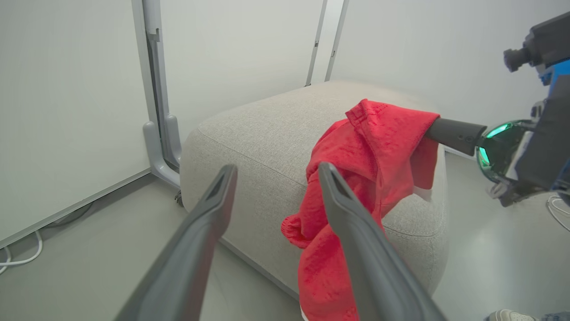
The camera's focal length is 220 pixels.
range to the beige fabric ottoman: 43.0 centimetres.
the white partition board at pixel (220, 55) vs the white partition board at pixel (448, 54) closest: The white partition board at pixel (220, 55).
